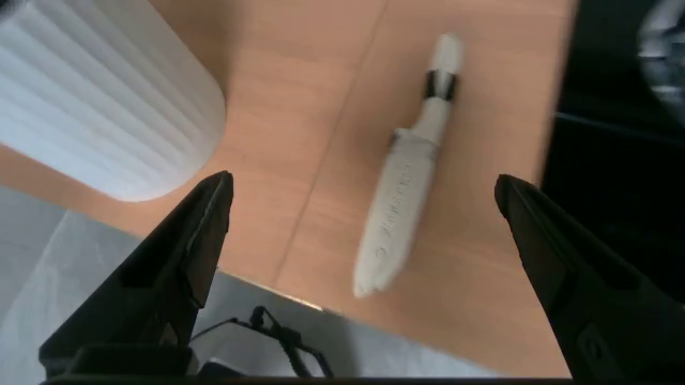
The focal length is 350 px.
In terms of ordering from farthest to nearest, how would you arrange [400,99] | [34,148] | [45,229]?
[45,229] → [400,99] → [34,148]

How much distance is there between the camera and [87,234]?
121.0 centimetres

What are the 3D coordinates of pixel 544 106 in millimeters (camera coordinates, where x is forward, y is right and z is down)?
(319, 186, -78)

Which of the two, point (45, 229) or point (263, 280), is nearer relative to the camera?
point (263, 280)

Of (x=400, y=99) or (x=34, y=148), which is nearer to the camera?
(x=34, y=148)

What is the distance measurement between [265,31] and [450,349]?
0.37 metres

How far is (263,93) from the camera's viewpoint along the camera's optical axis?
0.36 metres

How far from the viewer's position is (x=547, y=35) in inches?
13.55

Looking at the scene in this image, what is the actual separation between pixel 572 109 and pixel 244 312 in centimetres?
99.0

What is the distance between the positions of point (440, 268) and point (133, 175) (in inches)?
10.81

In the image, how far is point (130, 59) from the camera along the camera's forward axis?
248 mm

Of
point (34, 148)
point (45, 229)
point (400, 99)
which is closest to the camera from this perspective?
point (34, 148)

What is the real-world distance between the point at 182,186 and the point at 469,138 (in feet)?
0.91

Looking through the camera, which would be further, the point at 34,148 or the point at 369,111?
the point at 369,111

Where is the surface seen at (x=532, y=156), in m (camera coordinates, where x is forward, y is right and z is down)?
(0.304, 0.167, -0.030)

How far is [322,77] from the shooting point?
360 millimetres

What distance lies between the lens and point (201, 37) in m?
0.40

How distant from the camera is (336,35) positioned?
14.84 inches

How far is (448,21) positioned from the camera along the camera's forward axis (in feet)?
1.20

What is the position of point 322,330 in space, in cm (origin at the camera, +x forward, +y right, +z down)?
(99.8, -5.5, 40.0)

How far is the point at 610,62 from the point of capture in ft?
1.06

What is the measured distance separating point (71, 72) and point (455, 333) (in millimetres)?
322

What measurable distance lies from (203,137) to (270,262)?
14.0 centimetres
